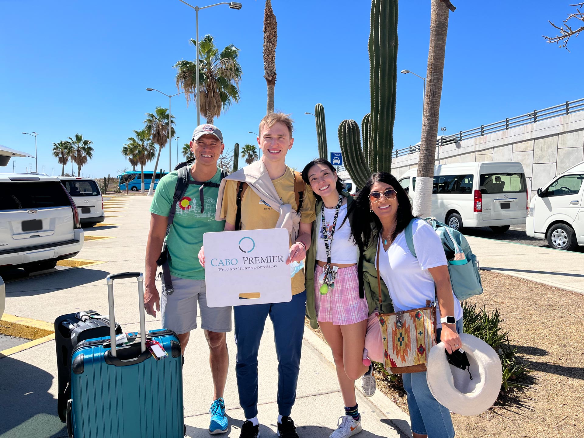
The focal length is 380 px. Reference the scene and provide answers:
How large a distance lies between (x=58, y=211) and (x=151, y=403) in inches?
232

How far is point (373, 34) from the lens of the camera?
21.8ft

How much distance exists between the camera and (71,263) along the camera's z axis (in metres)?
8.05

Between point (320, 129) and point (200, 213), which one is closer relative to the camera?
point (200, 213)

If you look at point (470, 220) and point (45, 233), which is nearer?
point (45, 233)

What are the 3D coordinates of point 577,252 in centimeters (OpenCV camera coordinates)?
(698, 81, 926)

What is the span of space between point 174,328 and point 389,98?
17.5 ft

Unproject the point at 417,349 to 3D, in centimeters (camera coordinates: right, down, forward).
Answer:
(70, 73, 211)

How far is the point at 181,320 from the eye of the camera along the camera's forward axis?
102 inches

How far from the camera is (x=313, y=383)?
3.14 metres

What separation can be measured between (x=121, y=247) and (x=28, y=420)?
7817 mm

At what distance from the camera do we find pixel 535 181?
19828 millimetres

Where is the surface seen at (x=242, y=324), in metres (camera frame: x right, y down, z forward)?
(-0.31, 0.66, 2.37)

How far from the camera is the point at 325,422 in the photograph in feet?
8.59

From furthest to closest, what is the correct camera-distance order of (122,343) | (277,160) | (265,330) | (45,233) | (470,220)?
(470,220) → (45,233) → (265,330) → (277,160) → (122,343)

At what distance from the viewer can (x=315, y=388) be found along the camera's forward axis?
3062mm

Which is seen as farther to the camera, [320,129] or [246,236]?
[320,129]

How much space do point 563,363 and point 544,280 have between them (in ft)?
11.4

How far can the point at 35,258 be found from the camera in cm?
627

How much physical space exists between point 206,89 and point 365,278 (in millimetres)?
23259

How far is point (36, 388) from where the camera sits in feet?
9.96

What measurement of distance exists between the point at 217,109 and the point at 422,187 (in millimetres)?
19915

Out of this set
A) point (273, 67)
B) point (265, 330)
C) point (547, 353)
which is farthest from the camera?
point (273, 67)
